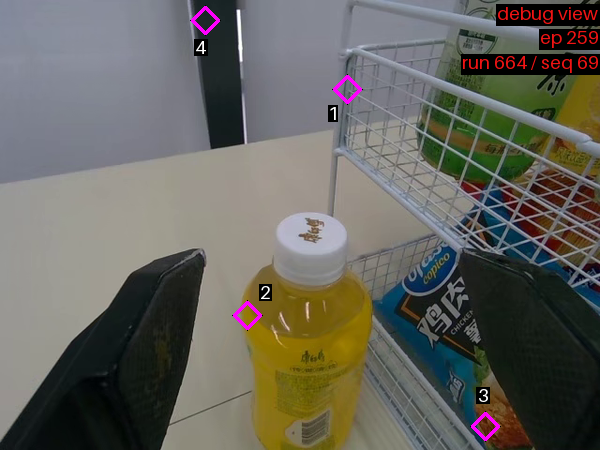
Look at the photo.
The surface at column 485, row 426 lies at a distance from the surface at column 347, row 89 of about 0.198 m.
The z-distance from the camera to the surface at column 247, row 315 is 0.170 m.
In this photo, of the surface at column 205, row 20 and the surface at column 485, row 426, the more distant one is the surface at column 205, row 20.
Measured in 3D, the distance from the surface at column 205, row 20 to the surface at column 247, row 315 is 0.567 m.
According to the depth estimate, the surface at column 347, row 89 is 0.192 m from the camera.
